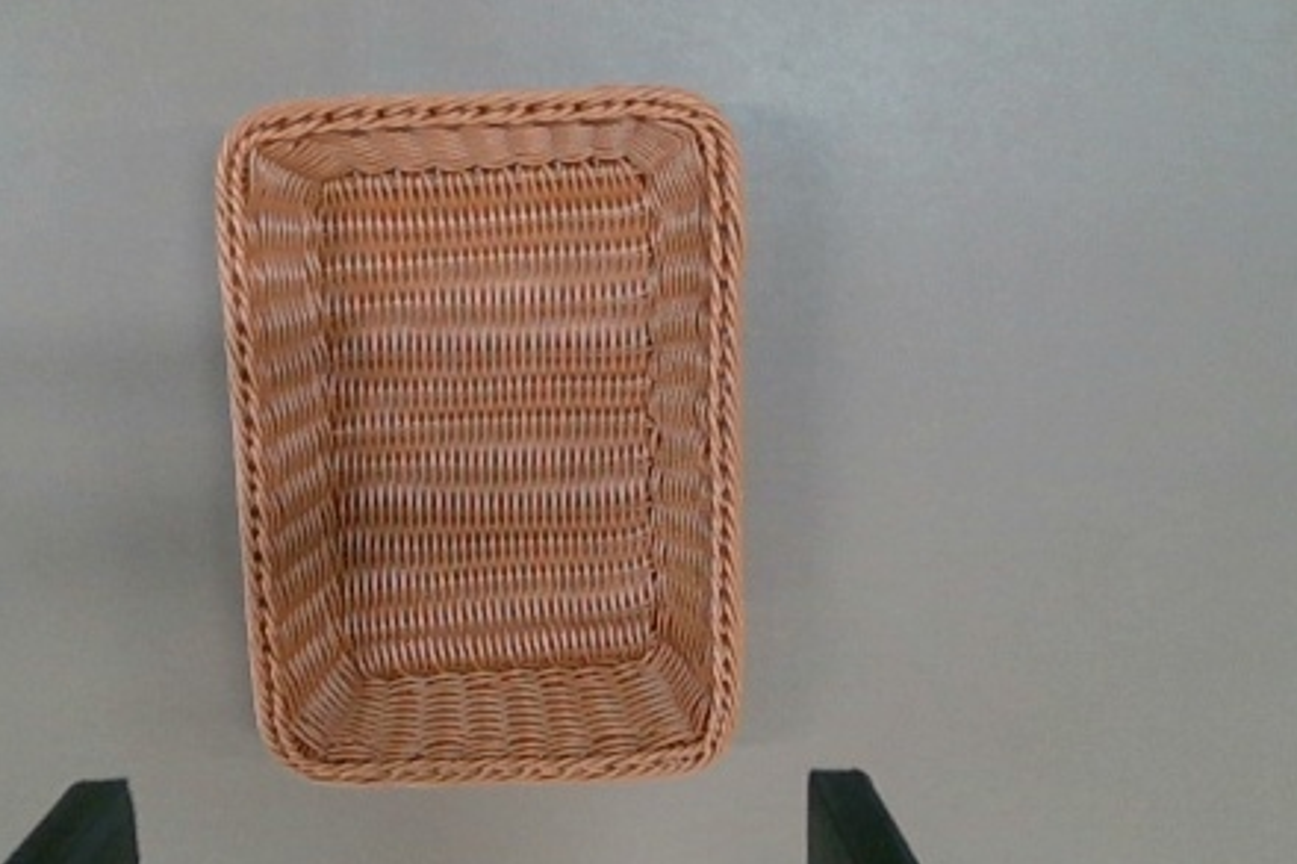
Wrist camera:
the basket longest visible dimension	341 millimeters.
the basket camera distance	599 millimeters.
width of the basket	242 millimeters.
